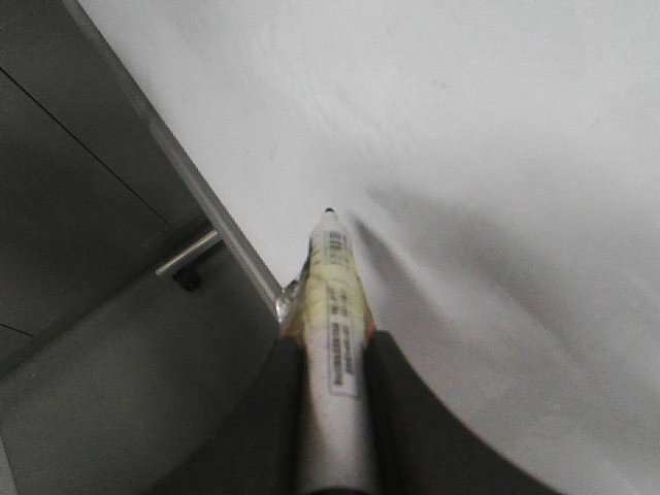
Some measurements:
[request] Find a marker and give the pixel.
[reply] column 335, row 299
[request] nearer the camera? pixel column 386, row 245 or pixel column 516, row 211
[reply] pixel column 516, row 211
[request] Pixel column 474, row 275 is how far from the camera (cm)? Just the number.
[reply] 18.4
